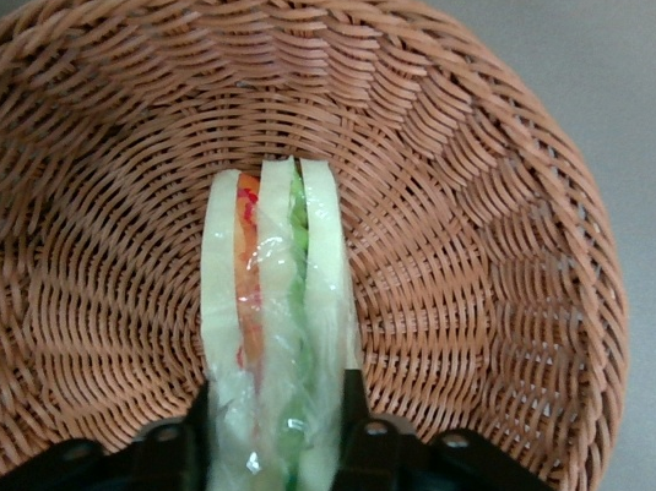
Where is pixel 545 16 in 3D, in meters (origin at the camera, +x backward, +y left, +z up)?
(-0.205, -0.097, 0.103)

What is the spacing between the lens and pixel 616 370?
0.559ft

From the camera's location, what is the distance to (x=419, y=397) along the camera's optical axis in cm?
21.8

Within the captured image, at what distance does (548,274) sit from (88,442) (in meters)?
0.160

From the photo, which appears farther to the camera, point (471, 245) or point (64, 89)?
point (471, 245)

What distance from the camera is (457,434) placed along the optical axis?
0.115 metres

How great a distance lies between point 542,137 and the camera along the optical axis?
0.526 feet

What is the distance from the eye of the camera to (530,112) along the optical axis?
15.9cm

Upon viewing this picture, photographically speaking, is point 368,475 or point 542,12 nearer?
point 368,475

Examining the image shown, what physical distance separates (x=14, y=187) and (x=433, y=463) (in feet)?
0.637

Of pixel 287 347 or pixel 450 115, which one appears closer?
pixel 287 347

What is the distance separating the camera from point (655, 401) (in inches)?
9.10

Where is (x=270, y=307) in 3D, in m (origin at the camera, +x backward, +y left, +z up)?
(-0.152, 0.018, -0.020)

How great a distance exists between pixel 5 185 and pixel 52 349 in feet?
0.253

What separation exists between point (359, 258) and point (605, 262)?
0.096 metres

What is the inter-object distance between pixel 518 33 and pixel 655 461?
224 millimetres

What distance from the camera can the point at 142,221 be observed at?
0.214m

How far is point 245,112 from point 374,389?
136 millimetres

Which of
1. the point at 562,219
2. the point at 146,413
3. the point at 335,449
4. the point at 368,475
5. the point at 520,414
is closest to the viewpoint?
the point at 368,475

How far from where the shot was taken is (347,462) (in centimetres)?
10.3

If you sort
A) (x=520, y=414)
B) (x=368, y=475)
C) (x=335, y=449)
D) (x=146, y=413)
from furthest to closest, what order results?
(x=146, y=413) > (x=520, y=414) > (x=335, y=449) > (x=368, y=475)

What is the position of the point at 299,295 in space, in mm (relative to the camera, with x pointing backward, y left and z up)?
(-156, 9, -16)

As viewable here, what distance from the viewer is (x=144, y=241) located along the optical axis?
21.6 centimetres
